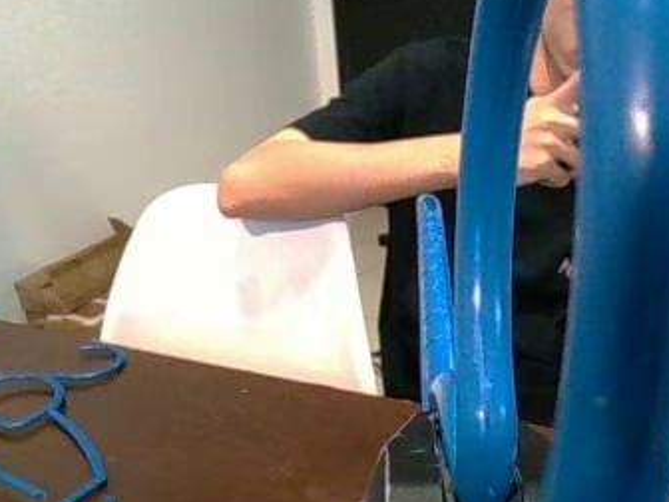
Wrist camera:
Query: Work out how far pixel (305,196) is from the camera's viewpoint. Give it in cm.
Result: Roughly 80.9 centimetres.
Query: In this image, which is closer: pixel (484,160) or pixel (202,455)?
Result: It's pixel (484,160).
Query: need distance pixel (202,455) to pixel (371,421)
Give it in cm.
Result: It comes to 12.1 centimetres.
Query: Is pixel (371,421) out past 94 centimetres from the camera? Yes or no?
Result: no
